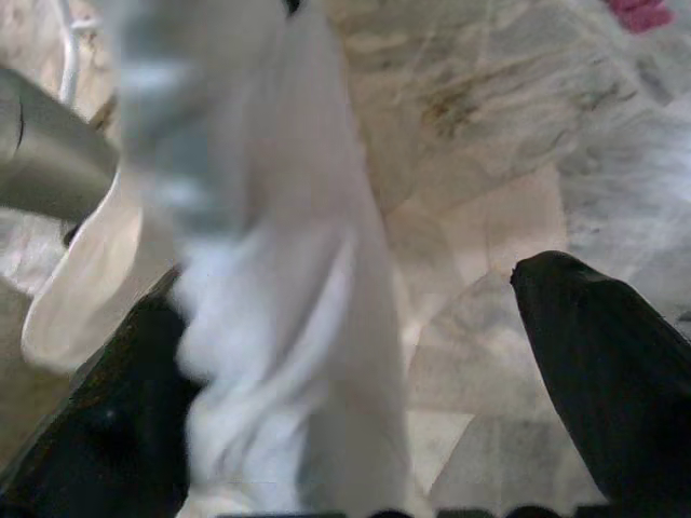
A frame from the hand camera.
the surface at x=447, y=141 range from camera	105.4 cm.
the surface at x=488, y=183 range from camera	103.3 cm.
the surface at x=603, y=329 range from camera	6.9 cm.
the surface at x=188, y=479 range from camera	6.2 cm.
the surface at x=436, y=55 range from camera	115.8 cm.
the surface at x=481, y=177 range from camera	103.5 cm.
